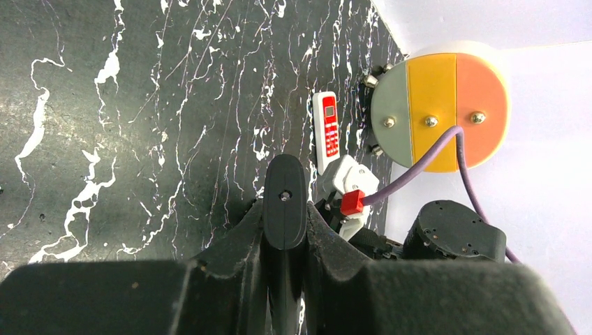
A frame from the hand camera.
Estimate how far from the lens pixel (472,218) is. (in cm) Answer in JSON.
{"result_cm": 25.4}
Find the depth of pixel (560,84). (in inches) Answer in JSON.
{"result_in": 27.3}
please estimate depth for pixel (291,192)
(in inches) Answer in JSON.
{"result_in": 4.1}
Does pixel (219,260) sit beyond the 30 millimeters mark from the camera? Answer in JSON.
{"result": true}
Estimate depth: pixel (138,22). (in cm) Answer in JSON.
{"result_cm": 24.7}
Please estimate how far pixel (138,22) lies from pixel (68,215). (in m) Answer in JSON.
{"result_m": 0.162}
